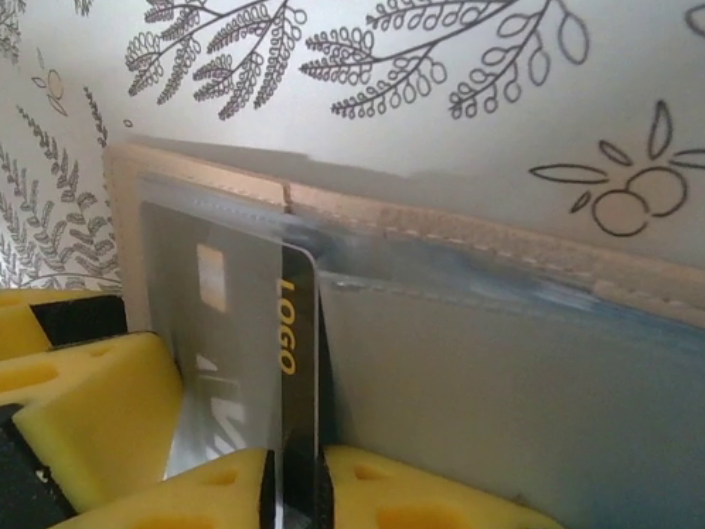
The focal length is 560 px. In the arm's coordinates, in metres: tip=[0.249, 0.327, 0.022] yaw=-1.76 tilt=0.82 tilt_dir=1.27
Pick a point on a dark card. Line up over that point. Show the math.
Dark card: at (221, 347)
Spot straight below the gripper: (295, 471)
Gap right in the image ≈ -0.023 m
Gap up in the image ≈ 0.014 m
Image right, in the arm's axes = (cos(yaw), sin(yaw)) = (cos(-1.76), sin(-1.76)) = (-0.188, -0.982)
Image up, in the arm's axes = (-sin(yaw), cos(yaw)) = (0.982, -0.188)
Move = gap right · image right + gap up · image up = -0.023 · (-0.188, -0.982) + 0.014 · (0.982, -0.188) = (0.018, 0.020) m
Goal = tip + move = (0.249, 0.327) + (0.018, 0.020) = (0.267, 0.347) m
Distance to move = √(0.018² + 0.020²) = 0.027 m
Lined up before the move (within 0.02 m)? 0.027 ≥ 0.02, so no
